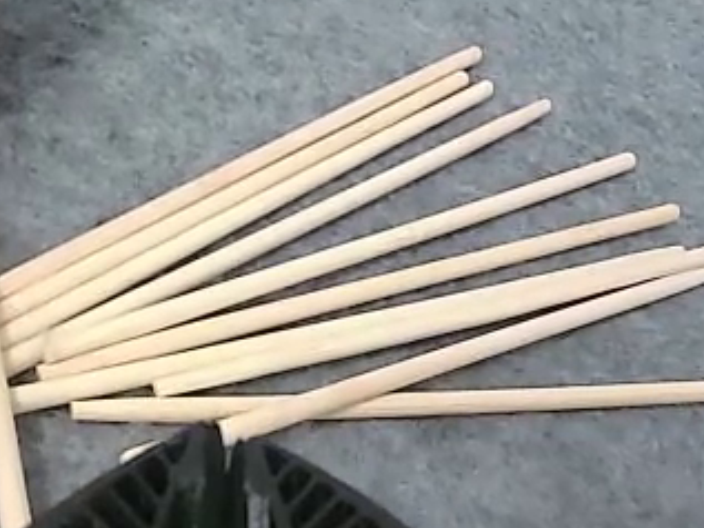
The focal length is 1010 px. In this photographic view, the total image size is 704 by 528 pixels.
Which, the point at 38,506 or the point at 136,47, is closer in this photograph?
the point at 38,506

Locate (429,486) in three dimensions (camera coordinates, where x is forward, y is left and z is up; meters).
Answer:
(0.216, -0.016, -0.047)

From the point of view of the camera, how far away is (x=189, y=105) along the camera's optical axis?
25.5 cm

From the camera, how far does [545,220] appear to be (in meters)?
0.268

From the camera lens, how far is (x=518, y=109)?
287 mm

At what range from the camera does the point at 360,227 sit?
24.5 cm

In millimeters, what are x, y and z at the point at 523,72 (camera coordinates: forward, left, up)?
(302, -50, 57)

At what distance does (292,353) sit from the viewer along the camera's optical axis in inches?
8.46

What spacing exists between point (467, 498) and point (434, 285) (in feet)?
0.171

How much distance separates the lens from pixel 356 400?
21.4 cm

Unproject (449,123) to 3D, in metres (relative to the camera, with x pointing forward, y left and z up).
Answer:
(0.279, -0.027, 0.039)

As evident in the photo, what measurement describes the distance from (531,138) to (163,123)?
0.104m

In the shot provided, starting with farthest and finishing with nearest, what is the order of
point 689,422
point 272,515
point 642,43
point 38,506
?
1. point 642,43
2. point 689,422
3. point 38,506
4. point 272,515

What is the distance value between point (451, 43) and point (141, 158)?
0.108m

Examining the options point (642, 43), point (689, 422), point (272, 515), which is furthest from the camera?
point (642, 43)

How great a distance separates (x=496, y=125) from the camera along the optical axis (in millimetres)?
279

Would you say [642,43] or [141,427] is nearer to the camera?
[141,427]

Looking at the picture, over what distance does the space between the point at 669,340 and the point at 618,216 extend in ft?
0.123

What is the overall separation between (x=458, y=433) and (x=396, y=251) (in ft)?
0.153

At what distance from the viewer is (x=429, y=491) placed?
0.706ft

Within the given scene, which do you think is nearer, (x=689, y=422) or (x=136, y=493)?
(x=136, y=493)

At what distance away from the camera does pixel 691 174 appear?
0.973 ft

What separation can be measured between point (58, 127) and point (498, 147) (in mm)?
118
